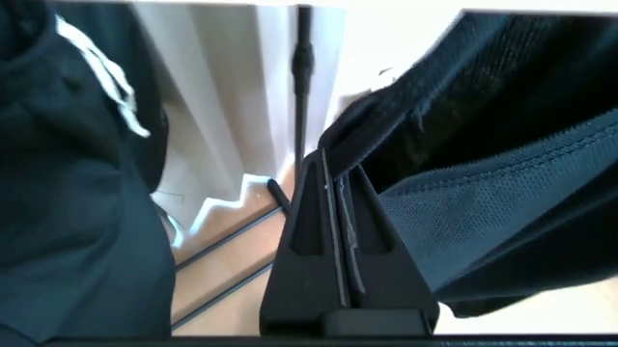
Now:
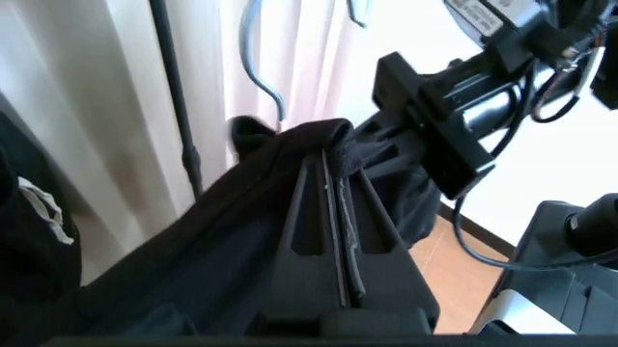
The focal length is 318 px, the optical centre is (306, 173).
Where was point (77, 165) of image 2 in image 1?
[174, 45]
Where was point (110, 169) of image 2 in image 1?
[209, 59]
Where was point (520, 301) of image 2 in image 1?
out of view
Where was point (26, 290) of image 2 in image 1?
[88, 180]
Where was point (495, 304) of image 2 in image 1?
out of view
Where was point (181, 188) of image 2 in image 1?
[278, 99]
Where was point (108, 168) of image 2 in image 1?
[207, 57]
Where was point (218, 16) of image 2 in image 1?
out of view
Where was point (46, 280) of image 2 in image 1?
[114, 171]
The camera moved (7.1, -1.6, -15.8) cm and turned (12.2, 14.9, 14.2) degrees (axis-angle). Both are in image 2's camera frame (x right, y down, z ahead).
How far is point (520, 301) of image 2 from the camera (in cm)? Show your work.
Same point in image 1: out of view, so can't triangulate
Depth ≈ 39.0 cm
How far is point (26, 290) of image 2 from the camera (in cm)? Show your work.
Same point in image 1: (88, 180)
Lens distortion: small
With the camera's turn undone = (88, 180) rotated by (-12.2, -14.9, -14.2) degrees = (-60, 345)
Disparity in x = -60 - 26 = -86 px
Pixels from centre = -60 - 306 = -366 px
Depth = (focal length * move right - pixels from centre * move ahead) / disparity = (318 * 7.1 - (-366) * (-15.8)) / (-86) = (2257.8 - 5782.8) / (-86) = -3525 / (-86) = 41.0 cm
